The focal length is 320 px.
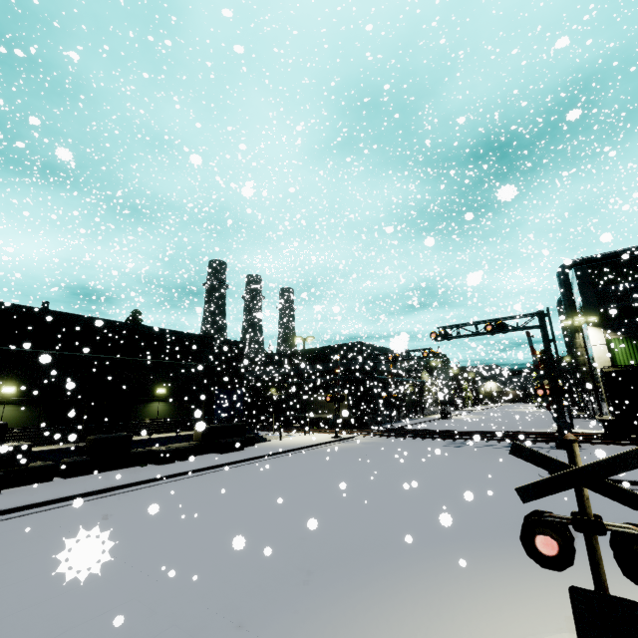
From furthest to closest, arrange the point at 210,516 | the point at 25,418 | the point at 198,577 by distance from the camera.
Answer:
the point at 25,418
the point at 210,516
the point at 198,577

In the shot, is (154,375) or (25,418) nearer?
(25,418)

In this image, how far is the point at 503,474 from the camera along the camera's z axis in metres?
15.1

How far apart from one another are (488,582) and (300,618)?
382cm

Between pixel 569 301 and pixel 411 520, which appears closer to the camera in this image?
pixel 411 520

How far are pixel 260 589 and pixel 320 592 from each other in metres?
1.21

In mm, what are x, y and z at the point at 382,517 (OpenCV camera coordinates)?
(1986, 6239, 10008)

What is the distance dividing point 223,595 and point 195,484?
9.69 metres

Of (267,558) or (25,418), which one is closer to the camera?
(267,558)

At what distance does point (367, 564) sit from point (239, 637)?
10.5 ft

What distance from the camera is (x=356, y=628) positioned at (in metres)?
5.19

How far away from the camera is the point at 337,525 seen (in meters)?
9.48

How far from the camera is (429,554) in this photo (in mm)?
7570

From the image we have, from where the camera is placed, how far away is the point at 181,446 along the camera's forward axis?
20.1 meters

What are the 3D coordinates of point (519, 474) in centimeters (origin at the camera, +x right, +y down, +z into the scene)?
(947, 731, 1504)

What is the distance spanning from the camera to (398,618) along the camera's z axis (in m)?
5.40

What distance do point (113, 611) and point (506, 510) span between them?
35.5 feet

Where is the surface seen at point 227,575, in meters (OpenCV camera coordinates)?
(-1.97, 5.55, 6.90)

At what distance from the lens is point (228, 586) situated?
6.50m

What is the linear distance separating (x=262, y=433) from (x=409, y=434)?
16755mm

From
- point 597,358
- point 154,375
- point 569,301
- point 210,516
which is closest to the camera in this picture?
point 210,516

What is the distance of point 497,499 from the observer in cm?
1141

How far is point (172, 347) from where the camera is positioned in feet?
107
